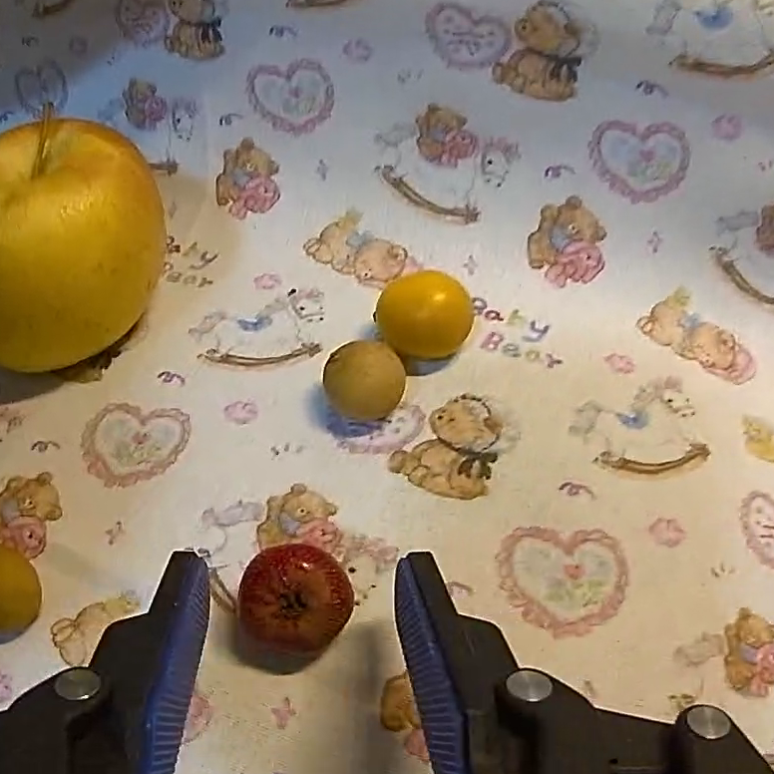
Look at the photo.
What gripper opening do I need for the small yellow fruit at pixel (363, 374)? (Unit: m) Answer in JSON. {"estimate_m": 0.023}
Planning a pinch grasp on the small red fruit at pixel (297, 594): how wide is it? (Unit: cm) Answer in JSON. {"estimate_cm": 2.5}
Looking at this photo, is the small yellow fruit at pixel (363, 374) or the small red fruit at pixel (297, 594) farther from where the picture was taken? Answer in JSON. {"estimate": "small yellow fruit"}
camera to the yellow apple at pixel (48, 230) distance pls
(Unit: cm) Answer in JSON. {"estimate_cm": 16.0}
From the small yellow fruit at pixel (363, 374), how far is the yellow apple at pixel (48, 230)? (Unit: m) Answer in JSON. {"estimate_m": 0.099}
